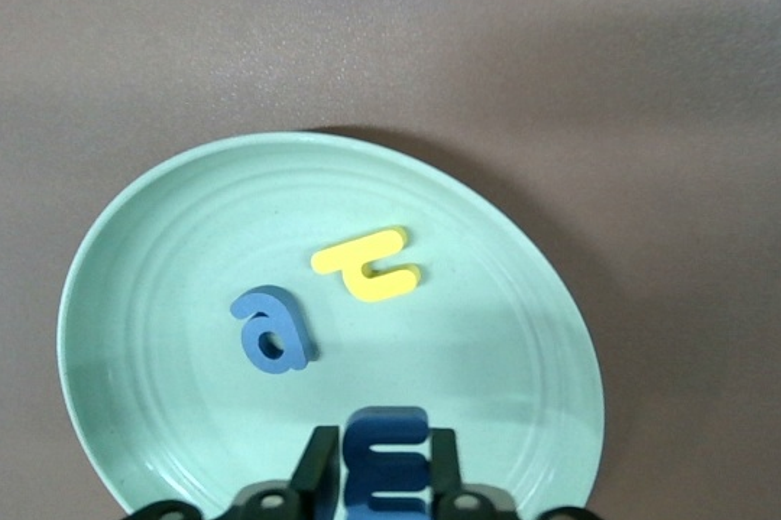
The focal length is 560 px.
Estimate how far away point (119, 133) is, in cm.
20.4
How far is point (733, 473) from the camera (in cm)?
21.1
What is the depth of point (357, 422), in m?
0.142
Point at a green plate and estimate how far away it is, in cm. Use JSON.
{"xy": [486, 348], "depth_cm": 20.4}
